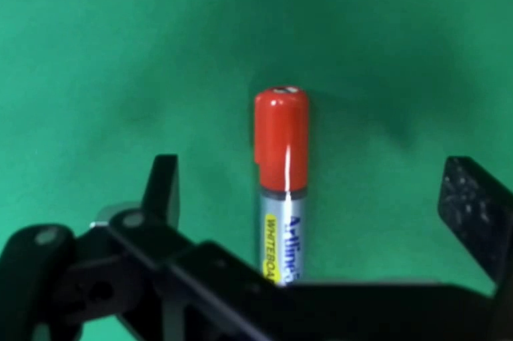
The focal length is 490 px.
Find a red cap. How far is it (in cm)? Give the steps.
Position in the image: (282, 101)
Edges: (281, 86), (281, 190)
Span in pixels = 190 - 86 = 104 px
True span ~ 3.9 cm
Depth = focal length * true span / span in pixels = 490 * 3.9 / 104 = 18.4 cm
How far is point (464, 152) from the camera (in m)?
0.19
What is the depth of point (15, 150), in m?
0.19
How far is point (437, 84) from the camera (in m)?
0.18
